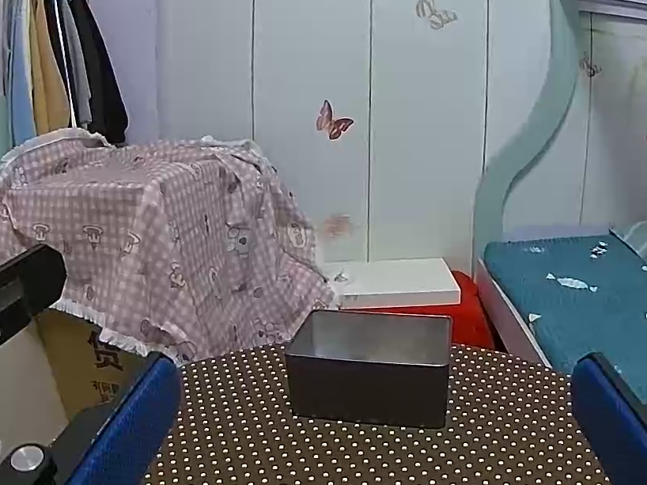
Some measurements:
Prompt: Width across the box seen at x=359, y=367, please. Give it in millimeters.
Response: Something like 139 millimeters.

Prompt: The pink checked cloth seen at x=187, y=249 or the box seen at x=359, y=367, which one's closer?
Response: It looks like the box is nearer.

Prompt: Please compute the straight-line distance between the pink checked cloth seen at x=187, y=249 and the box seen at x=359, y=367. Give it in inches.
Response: Roughly 28.7 inches in a straight line.

